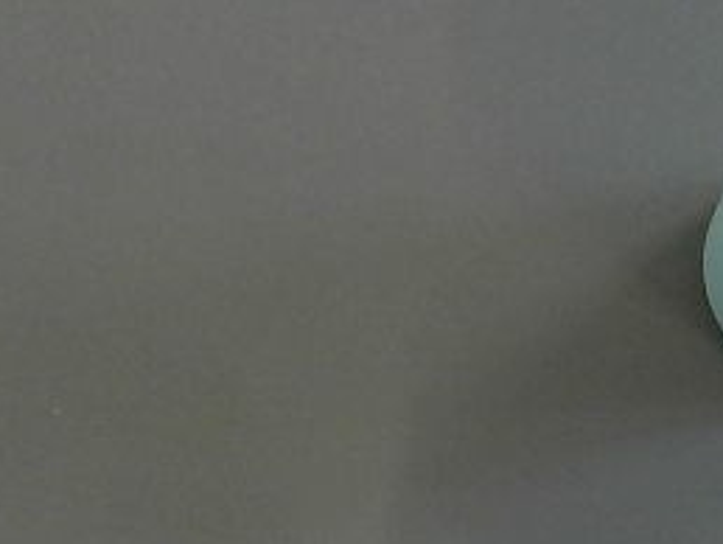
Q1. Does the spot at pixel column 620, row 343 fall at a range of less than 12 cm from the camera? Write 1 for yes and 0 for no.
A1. 0

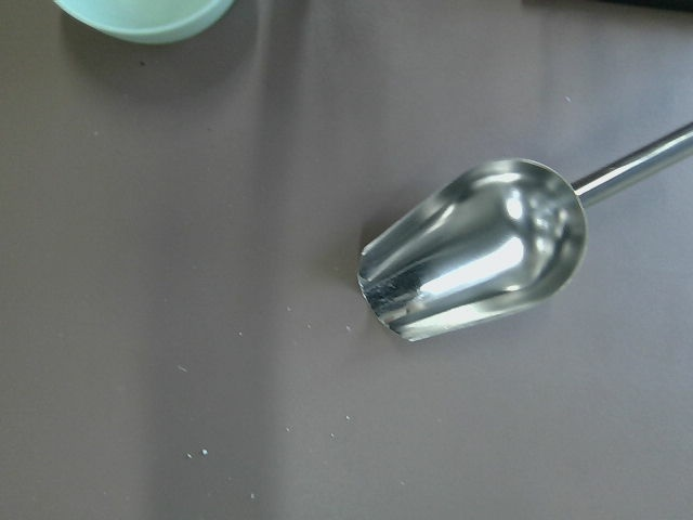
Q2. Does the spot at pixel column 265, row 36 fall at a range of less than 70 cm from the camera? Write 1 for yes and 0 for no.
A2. 1

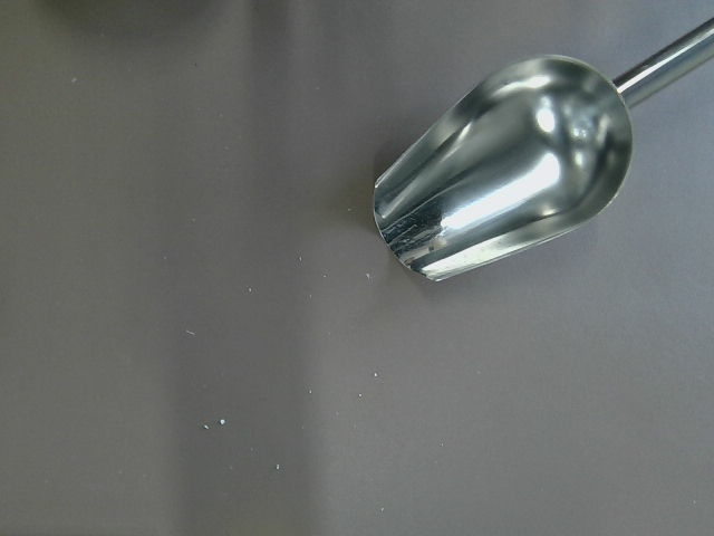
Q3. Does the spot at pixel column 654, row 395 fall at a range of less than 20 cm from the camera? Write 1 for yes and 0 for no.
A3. 0

